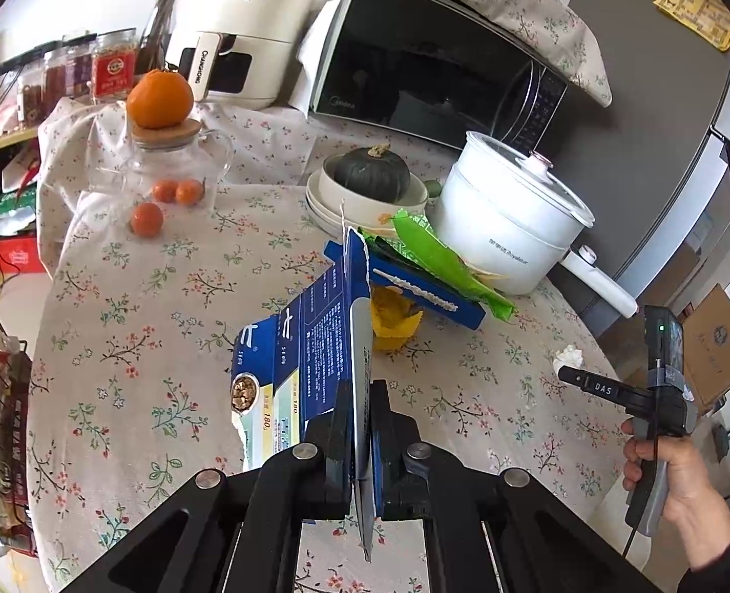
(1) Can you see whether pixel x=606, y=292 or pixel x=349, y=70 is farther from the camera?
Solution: Pixel x=606, y=292
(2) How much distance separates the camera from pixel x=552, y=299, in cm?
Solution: 50.6 centimeters
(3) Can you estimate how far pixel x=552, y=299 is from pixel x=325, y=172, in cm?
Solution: 44.5 centimeters
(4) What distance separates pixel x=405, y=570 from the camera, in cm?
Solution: 16.4 centimeters
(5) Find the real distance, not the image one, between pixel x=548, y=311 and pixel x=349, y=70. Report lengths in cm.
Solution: 49.8 centimeters
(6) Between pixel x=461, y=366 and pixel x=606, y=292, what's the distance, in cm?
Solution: 35.2 centimeters
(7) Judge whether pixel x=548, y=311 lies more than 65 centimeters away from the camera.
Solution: No
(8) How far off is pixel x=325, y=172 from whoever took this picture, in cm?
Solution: 37.6 centimeters
